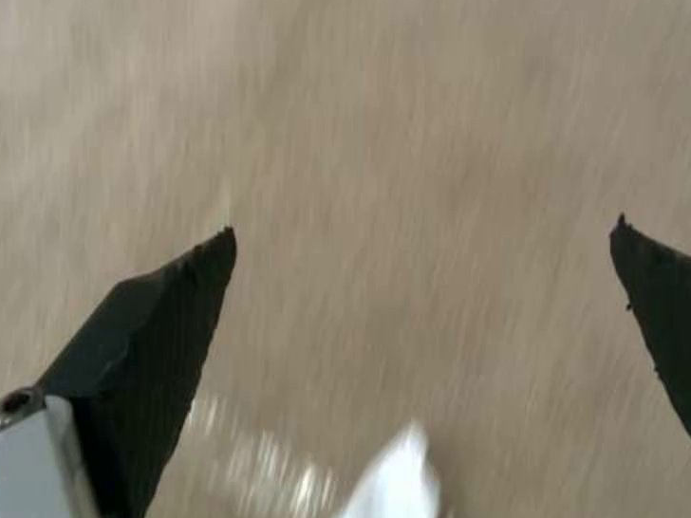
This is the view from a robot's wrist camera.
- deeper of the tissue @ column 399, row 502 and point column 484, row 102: point column 484, row 102
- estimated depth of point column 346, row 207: 506 millimetres
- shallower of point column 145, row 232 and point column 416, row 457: point column 416, row 457
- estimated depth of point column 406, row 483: 360 millimetres
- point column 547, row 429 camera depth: 348 millimetres
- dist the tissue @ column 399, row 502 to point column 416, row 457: 30 millimetres
